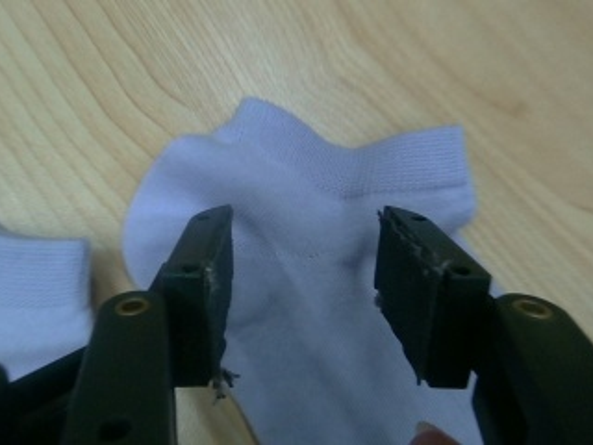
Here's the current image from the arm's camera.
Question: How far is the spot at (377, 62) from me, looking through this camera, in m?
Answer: 0.141 metres from the camera.

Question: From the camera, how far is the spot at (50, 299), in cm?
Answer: About 9.2 centimetres from the camera.

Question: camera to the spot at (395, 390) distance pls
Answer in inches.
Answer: Estimated at 4.4 inches.

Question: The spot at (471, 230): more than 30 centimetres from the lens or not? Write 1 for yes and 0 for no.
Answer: 0

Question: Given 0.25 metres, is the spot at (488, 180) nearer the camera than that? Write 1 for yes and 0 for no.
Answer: 1

